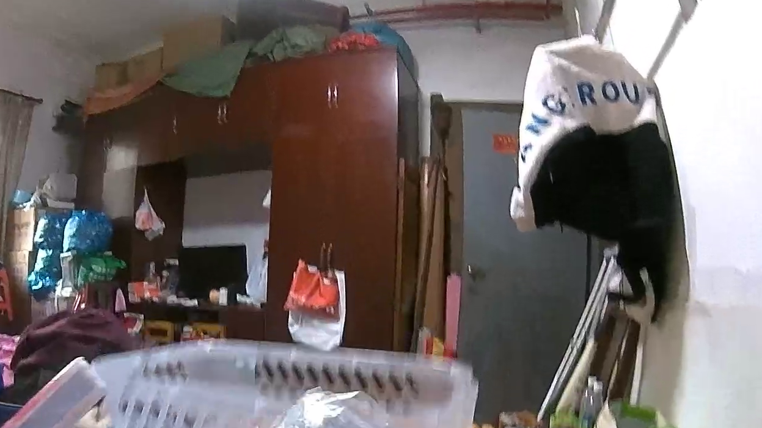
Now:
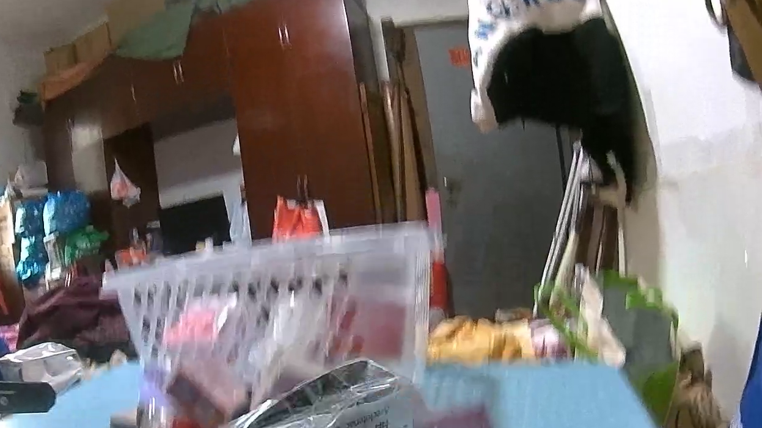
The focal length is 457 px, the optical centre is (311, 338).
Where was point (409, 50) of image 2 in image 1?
[454, 129]
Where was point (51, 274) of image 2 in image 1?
[61, 291]
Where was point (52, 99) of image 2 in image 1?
[94, 114]
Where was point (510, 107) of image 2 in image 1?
[550, 210]
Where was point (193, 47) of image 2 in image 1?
[241, 90]
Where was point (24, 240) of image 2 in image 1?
[41, 251]
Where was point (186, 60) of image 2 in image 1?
[232, 102]
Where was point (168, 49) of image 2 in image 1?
[217, 88]
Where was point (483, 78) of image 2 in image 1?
[529, 175]
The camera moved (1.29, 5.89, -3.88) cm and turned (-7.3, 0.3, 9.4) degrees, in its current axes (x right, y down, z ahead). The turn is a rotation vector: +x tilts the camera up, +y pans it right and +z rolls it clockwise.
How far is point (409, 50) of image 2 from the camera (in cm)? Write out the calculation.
Same point in image 1: (454, 129)
Lens distortion: too large to triangulate
Depth by eye ≈ 238.3 cm
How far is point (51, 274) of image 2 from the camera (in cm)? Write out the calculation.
Same point in image 1: (61, 291)
Lens distortion: too large to triangulate
Depth by eye ≈ 285.6 cm
